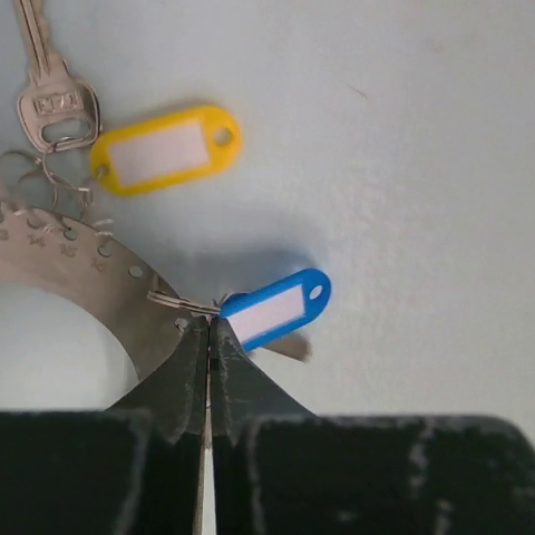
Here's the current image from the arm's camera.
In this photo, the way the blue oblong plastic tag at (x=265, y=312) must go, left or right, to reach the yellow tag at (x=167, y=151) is left.
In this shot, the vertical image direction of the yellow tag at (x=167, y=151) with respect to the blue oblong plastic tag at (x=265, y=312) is up.
